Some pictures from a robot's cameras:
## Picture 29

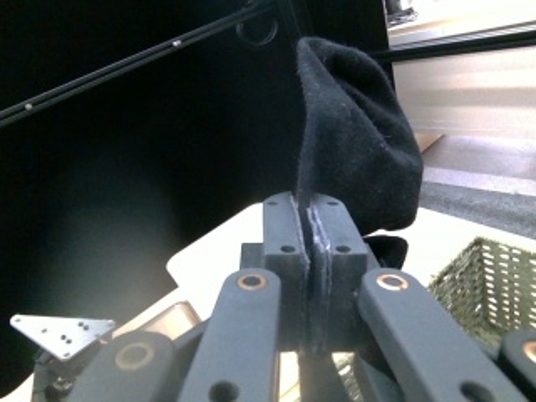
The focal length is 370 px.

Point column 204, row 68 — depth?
approximately 4.6 ft

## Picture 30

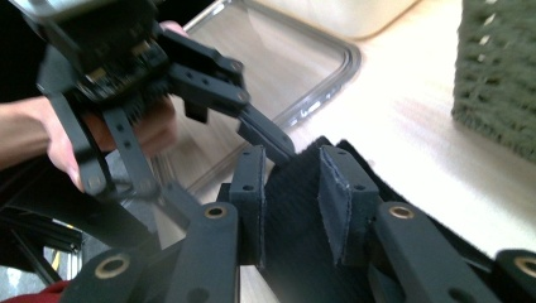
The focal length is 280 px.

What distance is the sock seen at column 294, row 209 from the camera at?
approximately 0.4 ft

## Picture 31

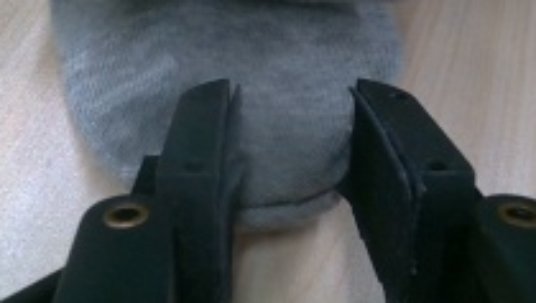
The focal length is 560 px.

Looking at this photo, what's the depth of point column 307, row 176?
approximately 0.3 ft

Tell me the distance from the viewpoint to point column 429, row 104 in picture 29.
approximately 5.4 ft

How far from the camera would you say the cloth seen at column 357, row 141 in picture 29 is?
approximately 0.4 ft

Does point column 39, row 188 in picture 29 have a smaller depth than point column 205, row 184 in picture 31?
nope

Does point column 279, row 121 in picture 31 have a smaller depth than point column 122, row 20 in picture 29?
yep

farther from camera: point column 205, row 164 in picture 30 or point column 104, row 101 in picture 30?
point column 205, row 164 in picture 30

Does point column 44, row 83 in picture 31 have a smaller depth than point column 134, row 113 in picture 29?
yep

